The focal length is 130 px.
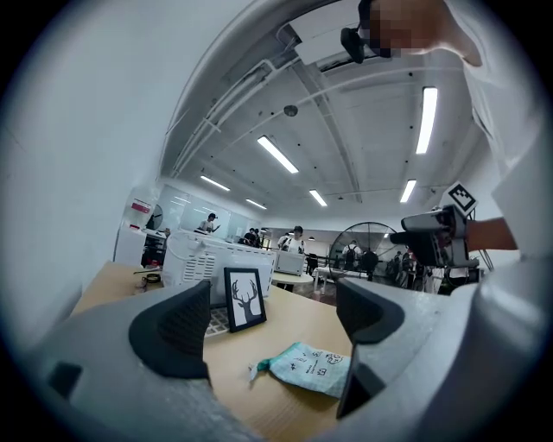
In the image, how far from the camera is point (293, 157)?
3761mm

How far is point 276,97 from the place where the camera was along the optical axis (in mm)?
2003

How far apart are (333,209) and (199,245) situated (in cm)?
582.7

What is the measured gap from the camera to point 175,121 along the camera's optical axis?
4.345 ft

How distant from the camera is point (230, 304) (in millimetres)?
346

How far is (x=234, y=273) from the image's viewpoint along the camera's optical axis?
0.422 meters

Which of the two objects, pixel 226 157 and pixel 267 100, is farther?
pixel 226 157

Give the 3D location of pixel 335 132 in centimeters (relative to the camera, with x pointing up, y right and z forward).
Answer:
(179.9, 123.8, 233.7)

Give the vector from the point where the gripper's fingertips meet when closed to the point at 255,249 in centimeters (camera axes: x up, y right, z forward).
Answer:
(-8.9, -10.6, 45.7)

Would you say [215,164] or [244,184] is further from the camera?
[244,184]

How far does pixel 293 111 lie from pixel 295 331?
2257 millimetres

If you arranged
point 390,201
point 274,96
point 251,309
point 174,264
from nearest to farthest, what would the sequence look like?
point 174,264 → point 251,309 → point 274,96 → point 390,201

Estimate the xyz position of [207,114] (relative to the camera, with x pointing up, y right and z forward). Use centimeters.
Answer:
(167.6, -112.7, 163.7)

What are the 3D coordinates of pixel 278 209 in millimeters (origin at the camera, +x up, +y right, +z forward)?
(405, 75, 6625)

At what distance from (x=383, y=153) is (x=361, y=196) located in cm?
240.9

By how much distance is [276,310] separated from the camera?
53.4 centimetres

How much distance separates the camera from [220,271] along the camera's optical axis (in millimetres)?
428

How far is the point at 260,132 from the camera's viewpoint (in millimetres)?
3024

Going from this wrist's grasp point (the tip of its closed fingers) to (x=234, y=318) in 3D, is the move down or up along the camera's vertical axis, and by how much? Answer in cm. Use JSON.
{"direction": "down", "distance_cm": 26.1}

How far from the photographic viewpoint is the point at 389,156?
247.6cm

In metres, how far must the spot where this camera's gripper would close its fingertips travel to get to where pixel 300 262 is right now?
1.600

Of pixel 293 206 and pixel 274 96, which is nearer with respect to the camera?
pixel 274 96

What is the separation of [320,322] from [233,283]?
412 millimetres

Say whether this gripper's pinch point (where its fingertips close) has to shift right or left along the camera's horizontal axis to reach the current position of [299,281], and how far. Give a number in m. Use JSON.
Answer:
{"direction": "right", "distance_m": 0.228}

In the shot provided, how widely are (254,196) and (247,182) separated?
0.845m

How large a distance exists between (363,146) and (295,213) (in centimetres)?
420.7

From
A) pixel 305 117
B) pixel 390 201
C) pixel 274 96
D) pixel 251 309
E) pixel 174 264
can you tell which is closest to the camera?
pixel 174 264
